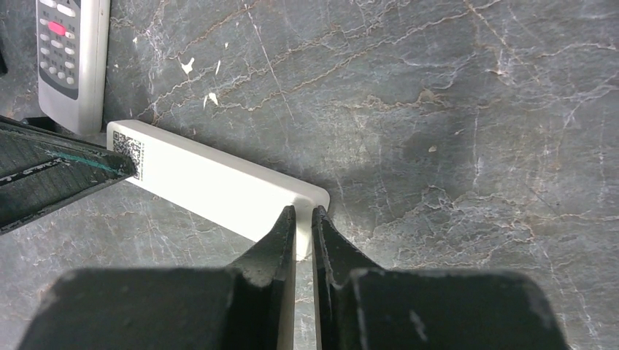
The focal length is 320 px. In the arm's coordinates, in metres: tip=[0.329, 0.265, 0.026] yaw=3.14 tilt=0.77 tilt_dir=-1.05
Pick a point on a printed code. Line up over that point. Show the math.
Printed code: at (128, 146)
Where the gripper would land: (321, 199)
Error right in the picture ≈ -0.120 m
Error up in the picture ≈ 0.025 m
Picture right, in the arm's axes = (cos(yaw), sin(yaw)) = (cos(3.14), sin(3.14)) = (-1.000, 0.002)
Picture up, in the arm's axes = (-sin(yaw), cos(yaw)) = (-0.002, -1.000)
Move = error right × picture right + error up × picture up = -0.120 × (-1.000, 0.002) + 0.025 × (-0.002, -1.000) = (0.120, -0.025) m
Goal = tip + move = (0.329, 0.265) + (0.120, -0.025) = (0.449, 0.240) m
Length of the move = √(0.120² + (-0.025)²) = 0.123 m
Already lined up (within 0.02 m)? 0.123 ≥ 0.02, so no
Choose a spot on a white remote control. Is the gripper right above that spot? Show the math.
White remote control: at (74, 20)
Where the gripper would land: (321, 199)
Error right in the picture ≈ -0.159 m
Error up in the picture ≈ 0.101 m
Picture right, in the arm's axes = (cos(yaw), sin(yaw)) = (cos(3.14), sin(3.14)) = (-1.000, 0.002)
Picture up, in the arm's axes = (-sin(yaw), cos(yaw)) = (-0.002, -1.000)
Move = error right × picture right + error up × picture up = -0.159 × (-1.000, 0.002) + 0.101 × (-0.002, -1.000) = (0.159, -0.101) m
Goal = tip + move = (0.329, 0.265) + (0.159, -0.101) = (0.488, 0.164) m
Length of the move = √(0.159² + (-0.101)²) = 0.188 m
Lined up (within 0.02 m)? 0.188 ≥ 0.02, so no
